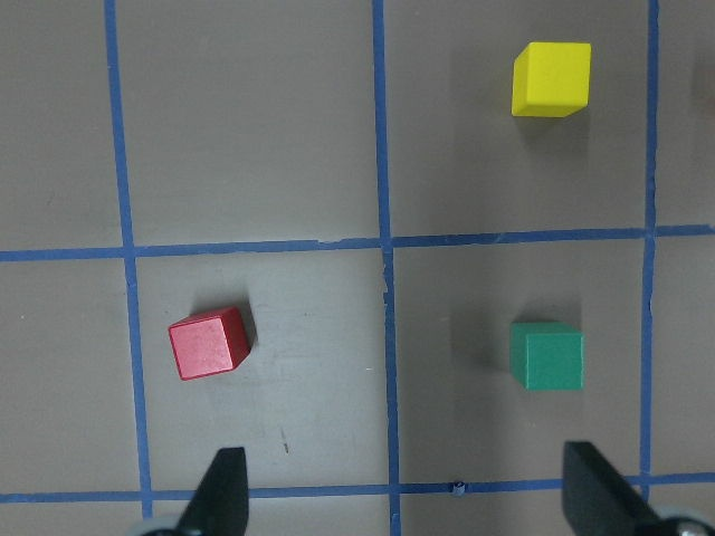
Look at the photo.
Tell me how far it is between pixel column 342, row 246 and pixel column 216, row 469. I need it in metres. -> 0.355 m.
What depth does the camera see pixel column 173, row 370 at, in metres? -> 0.493 m.
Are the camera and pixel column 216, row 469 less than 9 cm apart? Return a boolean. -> False
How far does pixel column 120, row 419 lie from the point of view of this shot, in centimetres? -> 49.7 cm.
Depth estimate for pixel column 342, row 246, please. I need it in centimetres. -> 47.9 cm.
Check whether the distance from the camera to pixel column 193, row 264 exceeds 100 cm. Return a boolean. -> False
